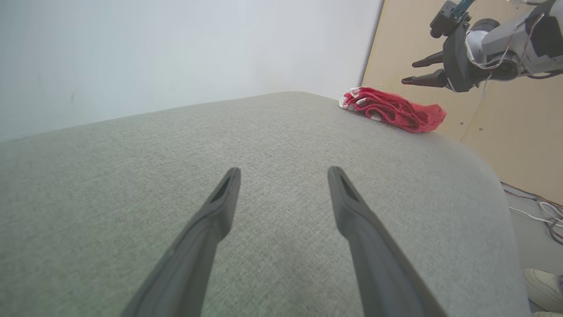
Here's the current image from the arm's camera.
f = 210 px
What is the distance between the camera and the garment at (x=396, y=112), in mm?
~373 millimeters.
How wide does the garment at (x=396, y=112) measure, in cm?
~5.5 centimeters.
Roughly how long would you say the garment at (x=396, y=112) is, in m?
~0.188 meters.
